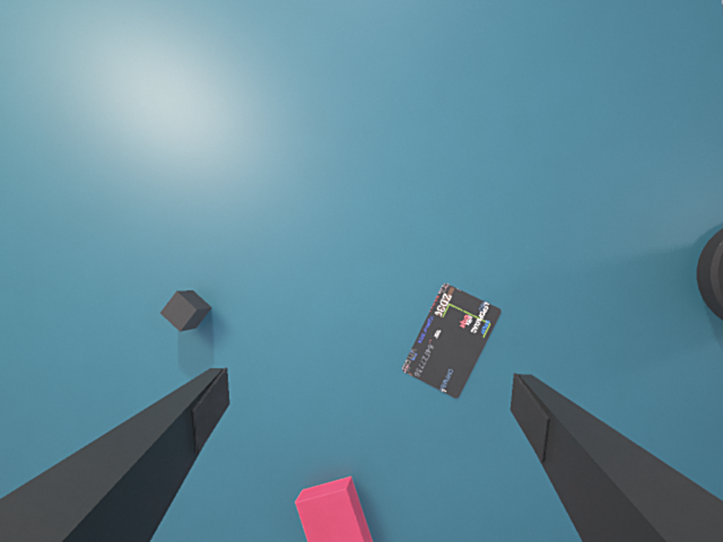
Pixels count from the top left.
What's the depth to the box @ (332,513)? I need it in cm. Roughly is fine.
About 35 centimetres.
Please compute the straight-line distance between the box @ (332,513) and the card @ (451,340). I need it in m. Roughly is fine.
Roughly 0.18 metres.
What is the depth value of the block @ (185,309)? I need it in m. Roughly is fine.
Roughly 0.37 metres from the viewpoint.
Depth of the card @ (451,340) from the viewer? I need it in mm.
Depth: 357 millimetres.
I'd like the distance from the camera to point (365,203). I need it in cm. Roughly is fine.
The depth is 37 centimetres.
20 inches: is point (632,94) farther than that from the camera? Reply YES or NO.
NO.
